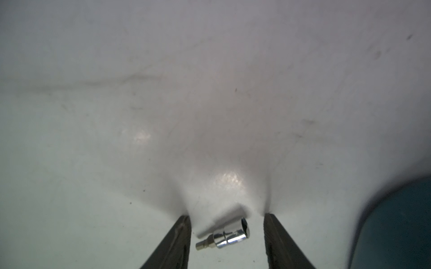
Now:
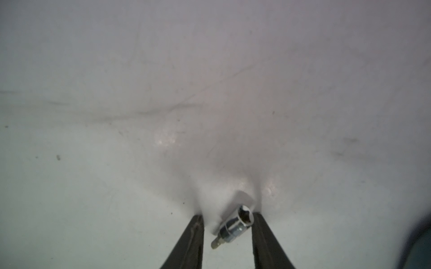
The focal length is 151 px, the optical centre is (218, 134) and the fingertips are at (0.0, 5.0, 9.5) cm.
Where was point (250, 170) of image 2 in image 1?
[214, 154]
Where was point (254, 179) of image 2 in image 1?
[219, 163]
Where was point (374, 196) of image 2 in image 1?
[331, 178]
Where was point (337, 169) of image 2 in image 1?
[298, 151]
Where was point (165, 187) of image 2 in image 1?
[121, 172]
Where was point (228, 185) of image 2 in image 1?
[192, 170]
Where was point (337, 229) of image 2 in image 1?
[300, 212]
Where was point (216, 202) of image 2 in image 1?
[180, 189]
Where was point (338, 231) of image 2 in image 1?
[301, 214]
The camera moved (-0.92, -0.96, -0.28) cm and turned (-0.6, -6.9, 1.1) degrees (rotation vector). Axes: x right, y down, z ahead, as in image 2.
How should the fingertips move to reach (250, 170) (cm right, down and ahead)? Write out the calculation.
Match in image 1: (214, 154)
Lens distortion: small
Corrected for the turn = (214, 154) rotated by (0.6, 6.9, -1.1) degrees = (233, 152)
Shift in y = 152 - 170 = -18 px
Pixels from centre = 152 - 134 = 18 px
Depth = (focal length * move down - pixels from centre * move ahead) / shift = (151 * (-0.96) - 18 * (-0.28)) / (-18) = (-144.96 - (-5.04)) / (-18) = -139.92 / (-18) = 7.8 cm
Right of the camera = (x - centre x) * depth / focal length = (250 - 218) * 7.8 / 151 = 1.7 cm
Down from the camera = (y - centre y) * depth / focal length = (170 - 134) * 7.8 / 151 = 1.9 cm
From the fingertips = (right, down, depth) - fingertips = (1.7, 1.9, 7.8) - (0.0, 5.0, 9.5) = (1.7, -3.1, -1.7) cm
Between the fingers? no
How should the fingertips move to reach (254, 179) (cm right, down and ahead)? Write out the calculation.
Match in image 1: (219, 163)
Lens distortion: small, but non-square pixels can throw off triangulation
Depth ~ 8.1 cm
Right of the camera = (x - centre x) * depth / focal length = (254 - 218) * 8.1 / 151 = 1.9 cm
Down from the camera = (y - centre y) * depth / focal length = (179 - 134) * 8.1 / 151 = 2.4 cm
From the fingertips = (right, down, depth) - fingertips = (1.9, 2.4, 8.1) - (0.0, 5.0, 9.5) = (1.9, -2.6, -1.4) cm
Between the fingers? no
